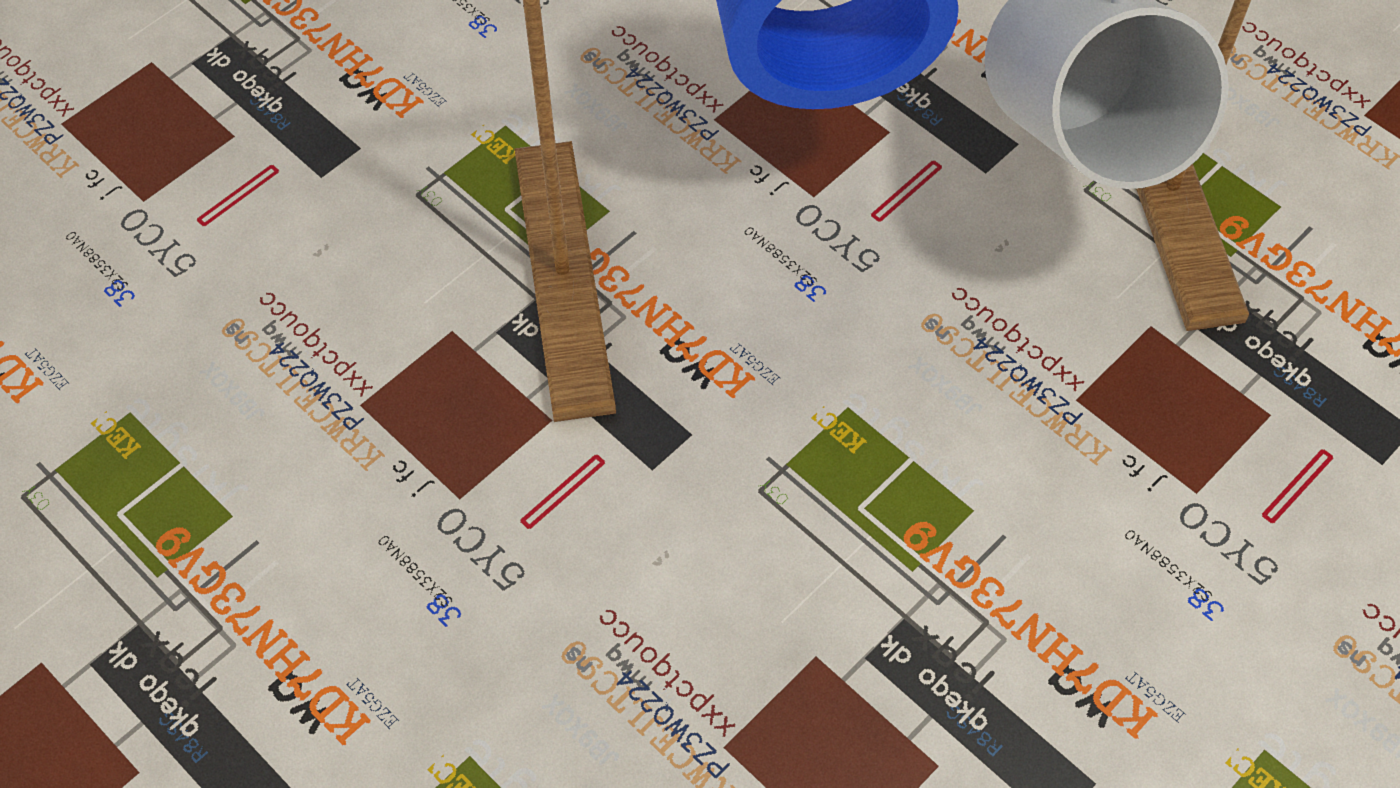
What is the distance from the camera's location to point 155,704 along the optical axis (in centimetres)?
80.0

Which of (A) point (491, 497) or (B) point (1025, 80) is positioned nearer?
(B) point (1025, 80)

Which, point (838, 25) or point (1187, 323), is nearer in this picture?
point (838, 25)

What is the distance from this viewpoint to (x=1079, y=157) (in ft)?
2.629

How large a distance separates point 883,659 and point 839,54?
0.898ft

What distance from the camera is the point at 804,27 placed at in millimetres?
833

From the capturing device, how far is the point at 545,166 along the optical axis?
824mm

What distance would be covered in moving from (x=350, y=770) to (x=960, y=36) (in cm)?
50.7

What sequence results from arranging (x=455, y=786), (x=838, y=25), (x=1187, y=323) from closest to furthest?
(x=455, y=786) → (x=838, y=25) → (x=1187, y=323)

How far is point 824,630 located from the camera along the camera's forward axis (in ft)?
2.683

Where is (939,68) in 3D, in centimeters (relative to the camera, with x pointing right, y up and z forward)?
(12.9, 17.6, 98.1)

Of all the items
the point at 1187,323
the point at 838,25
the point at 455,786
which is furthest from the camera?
the point at 1187,323

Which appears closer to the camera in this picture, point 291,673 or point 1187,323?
point 291,673

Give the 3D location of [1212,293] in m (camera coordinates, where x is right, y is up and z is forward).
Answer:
(0.252, 0.049, 0.894)

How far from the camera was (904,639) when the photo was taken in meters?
0.816

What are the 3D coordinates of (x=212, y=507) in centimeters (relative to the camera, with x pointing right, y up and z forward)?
(-22.8, -5.3, 84.8)

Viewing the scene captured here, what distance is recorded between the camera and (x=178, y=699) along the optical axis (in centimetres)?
80.1

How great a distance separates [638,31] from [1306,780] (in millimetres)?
514

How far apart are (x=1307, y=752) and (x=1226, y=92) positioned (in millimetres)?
287

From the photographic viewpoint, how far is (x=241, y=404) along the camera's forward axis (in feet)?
2.874

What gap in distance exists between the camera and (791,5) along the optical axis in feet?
3.291

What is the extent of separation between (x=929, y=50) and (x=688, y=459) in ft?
0.721

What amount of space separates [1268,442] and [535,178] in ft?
1.261
